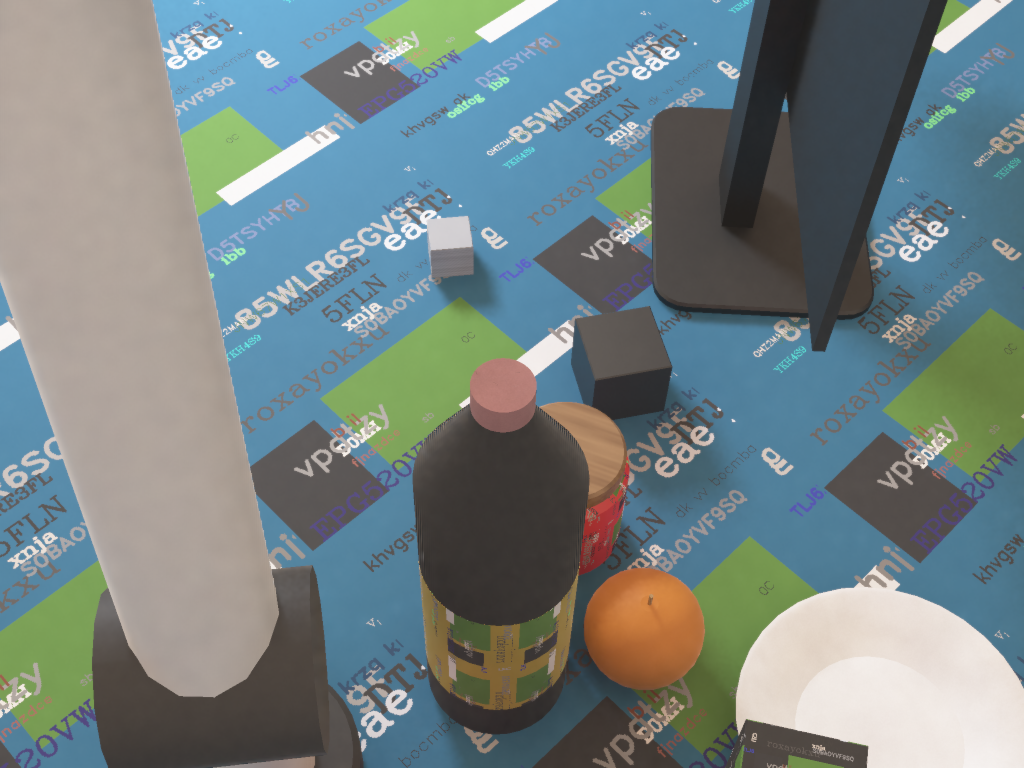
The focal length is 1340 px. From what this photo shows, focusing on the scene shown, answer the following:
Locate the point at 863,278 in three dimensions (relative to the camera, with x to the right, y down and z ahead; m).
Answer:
(0.272, -0.082, 1.034)

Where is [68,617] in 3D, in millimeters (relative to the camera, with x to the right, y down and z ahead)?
(-288, 151, 867)

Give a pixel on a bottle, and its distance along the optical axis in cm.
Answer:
[499, 552], 63.7 cm

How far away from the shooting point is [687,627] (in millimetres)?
805

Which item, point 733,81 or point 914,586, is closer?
point 914,586

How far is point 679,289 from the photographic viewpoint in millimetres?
1024

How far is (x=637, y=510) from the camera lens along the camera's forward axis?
921 mm

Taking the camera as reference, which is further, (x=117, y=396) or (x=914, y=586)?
(x=914, y=586)

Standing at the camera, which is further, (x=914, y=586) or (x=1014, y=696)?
(x=914, y=586)

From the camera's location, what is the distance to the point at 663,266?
103.7cm

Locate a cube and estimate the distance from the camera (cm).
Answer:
[450,246], 101.5 cm

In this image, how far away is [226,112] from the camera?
1.141 metres

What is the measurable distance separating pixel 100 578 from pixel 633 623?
0.355 m

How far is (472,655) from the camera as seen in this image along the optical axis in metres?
0.736

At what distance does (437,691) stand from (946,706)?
319mm

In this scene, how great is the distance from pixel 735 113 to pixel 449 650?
1.608 ft

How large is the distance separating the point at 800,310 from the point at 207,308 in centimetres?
61.4

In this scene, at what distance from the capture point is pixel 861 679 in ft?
2.782

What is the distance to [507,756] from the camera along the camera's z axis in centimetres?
81.9
